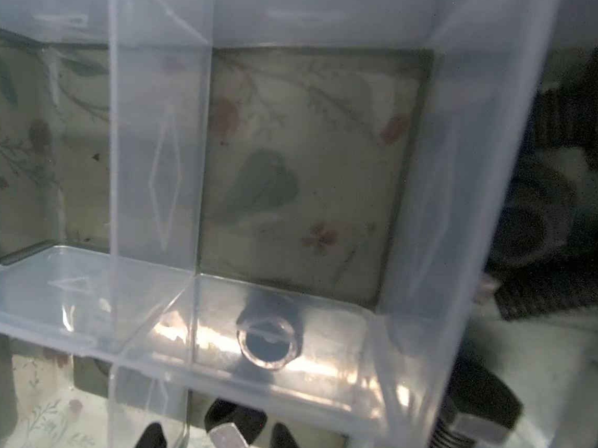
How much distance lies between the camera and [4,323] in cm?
7.4

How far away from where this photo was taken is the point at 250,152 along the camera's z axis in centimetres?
11.8

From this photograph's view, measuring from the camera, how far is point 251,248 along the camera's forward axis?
0.125 metres

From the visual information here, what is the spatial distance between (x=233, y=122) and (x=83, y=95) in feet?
0.193

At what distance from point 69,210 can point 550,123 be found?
15.2cm

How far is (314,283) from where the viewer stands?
0.125 m

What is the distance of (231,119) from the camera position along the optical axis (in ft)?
0.381

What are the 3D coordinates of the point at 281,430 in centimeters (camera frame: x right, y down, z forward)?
(-0.5, 5.0, 8.9)

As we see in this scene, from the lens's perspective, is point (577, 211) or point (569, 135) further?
point (577, 211)

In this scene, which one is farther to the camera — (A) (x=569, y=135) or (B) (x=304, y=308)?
(B) (x=304, y=308)

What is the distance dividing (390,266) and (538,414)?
0.064 m

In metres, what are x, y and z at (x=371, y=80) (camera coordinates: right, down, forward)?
(0.019, -0.039, 0.111)

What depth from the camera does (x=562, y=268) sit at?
106 mm

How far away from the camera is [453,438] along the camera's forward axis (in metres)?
0.113

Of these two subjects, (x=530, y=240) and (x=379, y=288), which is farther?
(x=379, y=288)

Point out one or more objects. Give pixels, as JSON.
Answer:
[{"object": "silver nut", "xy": [268, 341]}]

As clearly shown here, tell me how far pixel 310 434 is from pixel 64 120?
149 mm

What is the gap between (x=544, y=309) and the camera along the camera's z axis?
0.349 feet
